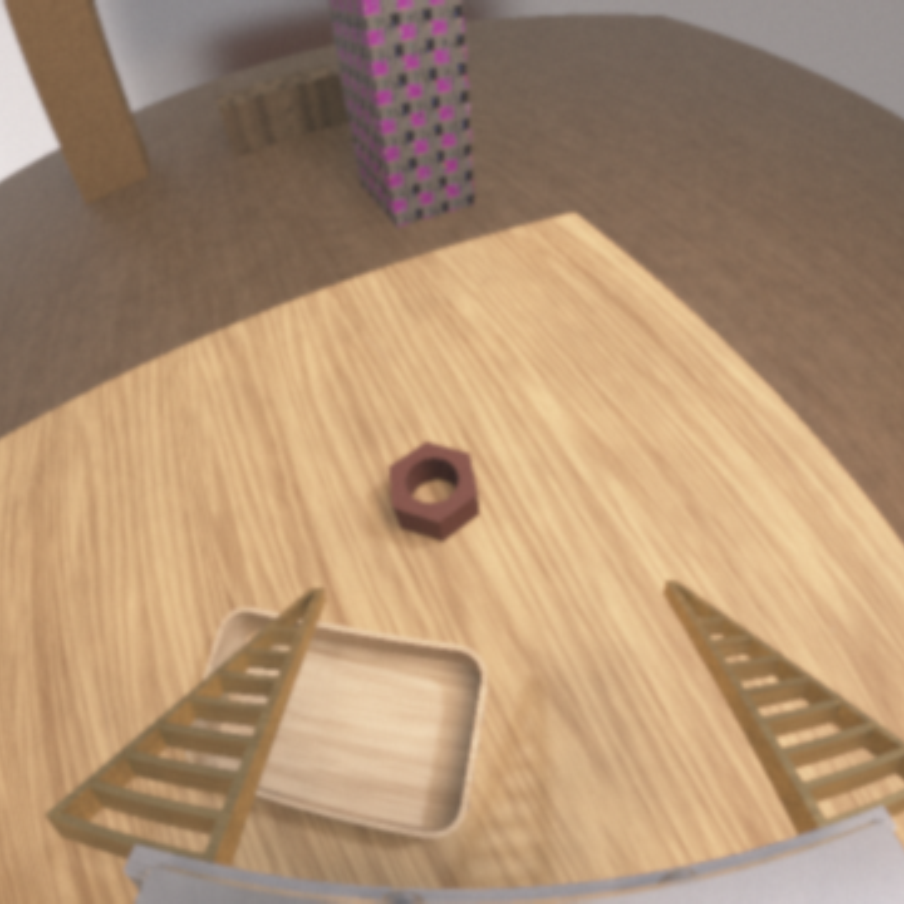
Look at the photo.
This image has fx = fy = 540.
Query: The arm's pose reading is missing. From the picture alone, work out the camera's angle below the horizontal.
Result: 54°
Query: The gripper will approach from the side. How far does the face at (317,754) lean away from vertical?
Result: 90°
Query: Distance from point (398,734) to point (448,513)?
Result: 8.0 centimetres
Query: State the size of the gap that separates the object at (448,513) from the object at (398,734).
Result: 4.5 centimetres
